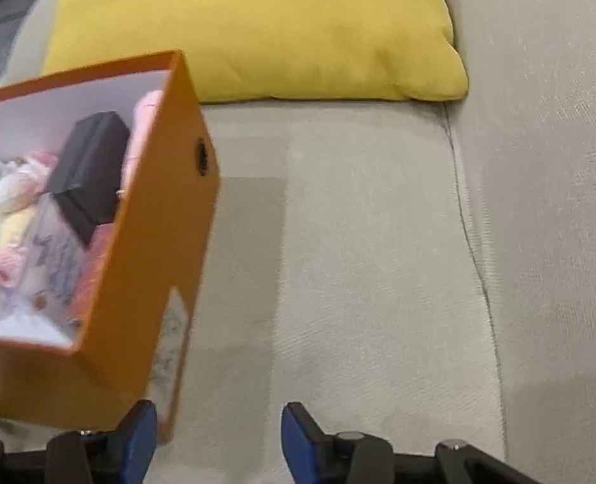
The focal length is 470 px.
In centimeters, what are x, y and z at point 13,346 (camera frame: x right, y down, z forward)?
(-10.8, 3.8, 15.6)

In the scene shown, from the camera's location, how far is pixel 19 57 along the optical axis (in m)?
0.572

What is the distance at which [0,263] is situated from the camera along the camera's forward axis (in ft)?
0.854

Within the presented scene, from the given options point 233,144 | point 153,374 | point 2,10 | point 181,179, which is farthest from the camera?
point 2,10

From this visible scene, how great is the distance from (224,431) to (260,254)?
0.124 m

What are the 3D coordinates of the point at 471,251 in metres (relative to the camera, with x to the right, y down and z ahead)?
(0.128, 0.005, 0.336)

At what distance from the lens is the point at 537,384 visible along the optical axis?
0.236 metres

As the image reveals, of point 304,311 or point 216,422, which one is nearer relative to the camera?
point 216,422

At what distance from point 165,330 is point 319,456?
0.166 m

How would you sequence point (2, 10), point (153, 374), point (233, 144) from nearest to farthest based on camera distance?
point (153, 374) < point (233, 144) < point (2, 10)

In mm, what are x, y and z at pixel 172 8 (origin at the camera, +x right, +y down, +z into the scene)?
(-109, -225, 405)

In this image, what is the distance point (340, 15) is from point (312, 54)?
4.6 centimetres

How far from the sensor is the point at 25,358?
16.3cm

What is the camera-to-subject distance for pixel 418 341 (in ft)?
0.950

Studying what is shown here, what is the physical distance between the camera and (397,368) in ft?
0.909

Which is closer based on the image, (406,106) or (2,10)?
(406,106)

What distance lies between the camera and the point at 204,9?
1.316 feet

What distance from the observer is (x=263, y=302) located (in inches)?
11.91

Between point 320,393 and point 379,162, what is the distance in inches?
7.91

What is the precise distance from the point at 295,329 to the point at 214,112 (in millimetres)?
243

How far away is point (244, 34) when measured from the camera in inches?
15.72

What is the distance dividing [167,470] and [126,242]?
0.132 meters
